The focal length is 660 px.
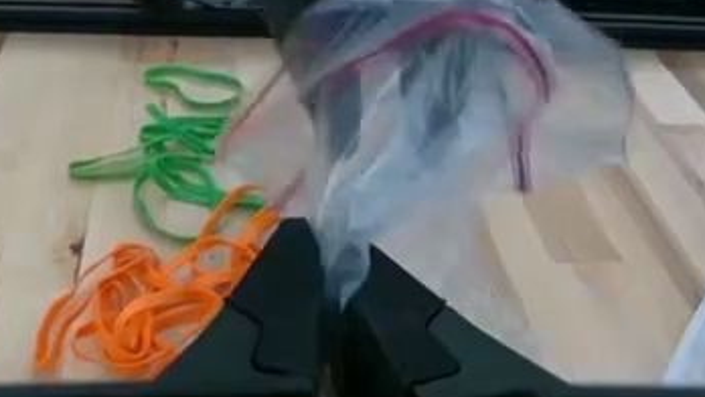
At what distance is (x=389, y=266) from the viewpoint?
8.9 centimetres

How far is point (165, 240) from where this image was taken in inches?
14.09

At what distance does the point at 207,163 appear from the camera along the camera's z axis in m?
0.40

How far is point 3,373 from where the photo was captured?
291mm

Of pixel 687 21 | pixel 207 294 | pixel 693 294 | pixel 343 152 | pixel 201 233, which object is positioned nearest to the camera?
pixel 343 152

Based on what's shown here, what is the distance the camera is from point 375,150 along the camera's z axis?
0.360 feet

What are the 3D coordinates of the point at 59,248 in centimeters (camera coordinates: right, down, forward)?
(-15.9, 2.7, 34.2)

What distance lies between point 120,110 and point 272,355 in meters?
0.40

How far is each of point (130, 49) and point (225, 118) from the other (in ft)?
0.36

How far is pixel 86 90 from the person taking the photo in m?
0.43

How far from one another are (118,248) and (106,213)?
32 mm

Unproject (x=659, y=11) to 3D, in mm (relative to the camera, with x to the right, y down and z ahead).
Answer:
(267, -167, 604)

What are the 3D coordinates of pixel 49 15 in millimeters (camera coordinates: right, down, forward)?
(-231, -139, 464)

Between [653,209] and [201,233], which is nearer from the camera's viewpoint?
[201,233]

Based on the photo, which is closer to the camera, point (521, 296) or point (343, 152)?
point (343, 152)

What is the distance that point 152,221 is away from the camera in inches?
14.34

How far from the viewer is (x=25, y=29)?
0.47 meters

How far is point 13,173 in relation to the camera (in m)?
0.37

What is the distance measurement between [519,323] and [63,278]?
0.24 metres

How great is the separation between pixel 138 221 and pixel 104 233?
20 millimetres

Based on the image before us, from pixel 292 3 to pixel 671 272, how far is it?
13.62 inches

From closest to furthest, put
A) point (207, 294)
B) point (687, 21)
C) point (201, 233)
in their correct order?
point (207, 294)
point (201, 233)
point (687, 21)

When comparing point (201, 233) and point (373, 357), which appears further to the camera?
point (201, 233)
